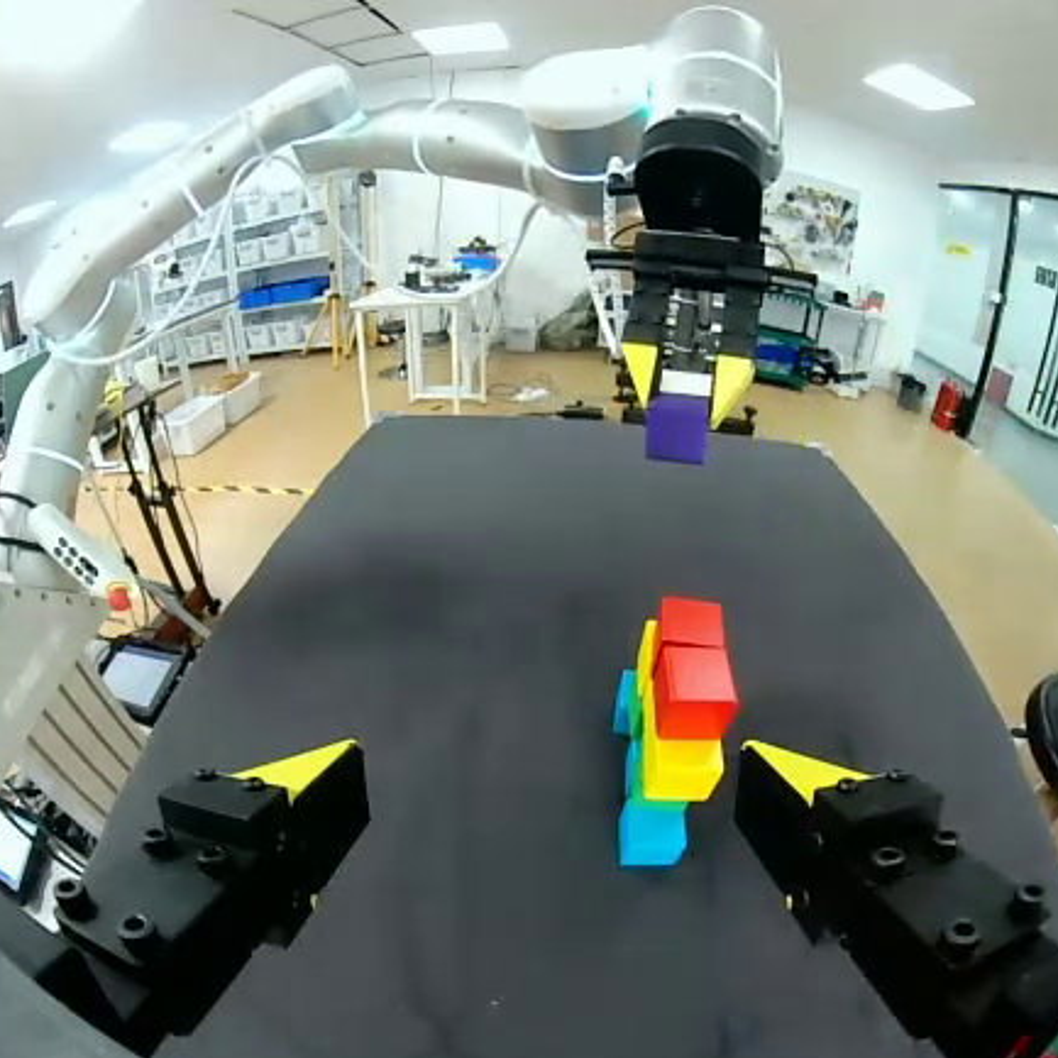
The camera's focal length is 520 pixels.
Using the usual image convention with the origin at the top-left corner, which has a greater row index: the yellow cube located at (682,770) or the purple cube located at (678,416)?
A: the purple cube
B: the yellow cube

B

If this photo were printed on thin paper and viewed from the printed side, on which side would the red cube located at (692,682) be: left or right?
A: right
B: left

A

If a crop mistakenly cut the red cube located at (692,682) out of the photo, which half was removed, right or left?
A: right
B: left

A

